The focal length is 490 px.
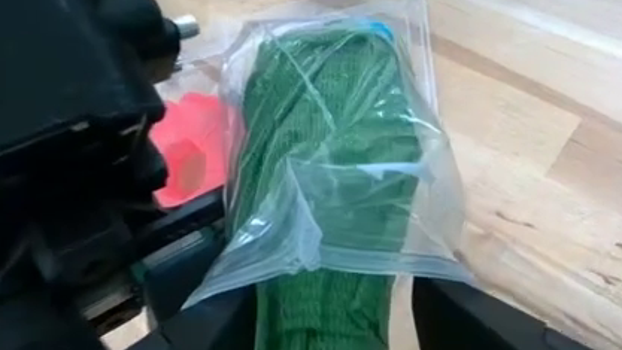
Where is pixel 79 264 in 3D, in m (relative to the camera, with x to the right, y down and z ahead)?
(-0.057, 0.022, 0.115)

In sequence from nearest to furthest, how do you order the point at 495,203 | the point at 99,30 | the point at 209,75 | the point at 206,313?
the point at 206,313
the point at 99,30
the point at 495,203
the point at 209,75

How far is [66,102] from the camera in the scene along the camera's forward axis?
8.9 cm

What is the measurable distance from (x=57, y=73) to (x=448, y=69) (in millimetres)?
308

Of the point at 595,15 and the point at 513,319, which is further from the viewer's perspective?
the point at 595,15

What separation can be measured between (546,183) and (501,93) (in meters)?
0.07

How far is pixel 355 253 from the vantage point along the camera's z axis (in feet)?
0.34

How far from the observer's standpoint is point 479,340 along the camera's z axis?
0.259 ft

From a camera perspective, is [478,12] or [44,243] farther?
[478,12]

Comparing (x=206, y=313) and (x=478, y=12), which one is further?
(x=478, y=12)

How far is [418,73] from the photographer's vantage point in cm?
36.2

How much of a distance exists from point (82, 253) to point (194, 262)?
3.1 cm

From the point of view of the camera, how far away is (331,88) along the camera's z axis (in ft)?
0.42

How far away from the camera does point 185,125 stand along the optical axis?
38.2 cm

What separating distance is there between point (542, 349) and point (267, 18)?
0.40 m

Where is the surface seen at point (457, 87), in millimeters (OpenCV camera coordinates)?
(103, -62, 349)

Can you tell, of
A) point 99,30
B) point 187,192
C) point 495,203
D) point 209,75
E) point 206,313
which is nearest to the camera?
point 206,313

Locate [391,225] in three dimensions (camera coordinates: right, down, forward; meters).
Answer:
(0.018, 0.012, 0.110)

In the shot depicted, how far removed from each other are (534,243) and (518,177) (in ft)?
0.14

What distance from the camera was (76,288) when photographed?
11.9 centimetres

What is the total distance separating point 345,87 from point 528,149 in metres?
0.24

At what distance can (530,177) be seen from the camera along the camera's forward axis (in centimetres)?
31.8

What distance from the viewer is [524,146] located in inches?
12.75
